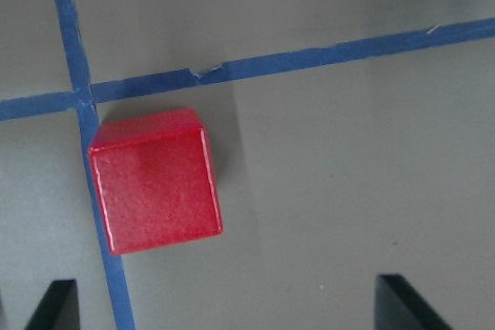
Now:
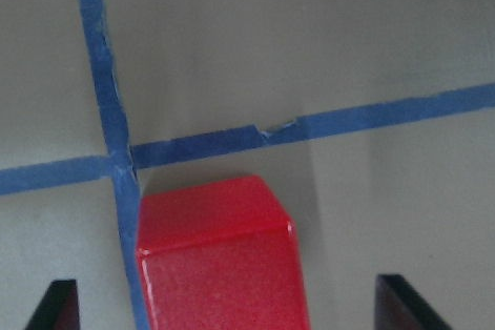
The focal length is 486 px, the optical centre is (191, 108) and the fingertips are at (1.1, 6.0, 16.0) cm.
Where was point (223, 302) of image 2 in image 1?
[153, 187]
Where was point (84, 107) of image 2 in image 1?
[54, 53]
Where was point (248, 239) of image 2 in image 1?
[171, 140]
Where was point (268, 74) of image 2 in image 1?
[199, 28]
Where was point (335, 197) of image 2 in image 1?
[253, 126]
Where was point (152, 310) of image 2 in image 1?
[101, 193]
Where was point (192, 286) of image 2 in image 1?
[130, 175]
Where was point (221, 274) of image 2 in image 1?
[152, 166]
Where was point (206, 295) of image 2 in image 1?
[140, 182]
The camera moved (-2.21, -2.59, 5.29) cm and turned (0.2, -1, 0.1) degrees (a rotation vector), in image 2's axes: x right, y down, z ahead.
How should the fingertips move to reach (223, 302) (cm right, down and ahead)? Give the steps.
Match in image 1: (153, 187)
Lens distortion: small
Without the rotation = (153, 187) rotated by (-0.2, 1, -0.1) degrees = (162, 189)
Disparity in y = 189 - 302 = -113 px
Pixels from centre = 189 - 108 = 81 px
Depth = (focal length * move down - pixels from centre * move ahead) / disparity = (486 * (-2.59) - 81 * 5.29) / (-113) = (-1258.74 - 428.49) / (-113) = -1687.23 / (-113) = 14.9 cm
Right of the camera = (x - centre x) * depth / focal length = (223 - 191) * 14.9 / 486 = 1.0 cm
Down from the camera = (y - centre y) * depth / focal length = (302 - 108) * 14.9 / 486 = 5.9 cm
Offset = (right, down, depth) - fingertips = (1.0, 5.9, 14.9) - (1.1, 6.0, 16.0) = (-0.1, -0.1, -1.1) cm
Between the fingers? yes
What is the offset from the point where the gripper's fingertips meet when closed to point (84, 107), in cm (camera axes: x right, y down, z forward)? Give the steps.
Match in image 1: (54, 53)
Lens distortion: small
Without the rotation = (54, 53) rotated by (-0.2, 1, -0.1) degrees = (63, 55)
Disparity in y = 55 - 107 = -52 px
Pixels from centre = 55 - 108 = -53 px
Depth = (focal length * move down - pixels from centre * move ahead) / disparity = (486 * (-2.59) - (-53) * 5.29) / (-52) = (-1258.74 - (-280.37)) / (-52) = -978.37 / (-52) = 18.8 cm
Right of the camera = (x - centre x) * depth / focal length = (84 - 191) * 18.8 / 486 = -4.1 cm
Down from the camera = (y - centre y) * depth / focal length = (107 - 108) * 18.8 / 486 = 0.0 cm
Offset = (right, down, depth) - fingertips = (-4.1, 0.0, 18.8) - (1.1, 6.0, 16.0) = (-5.2, -6.0, 2.8) cm
Between the fingers? no
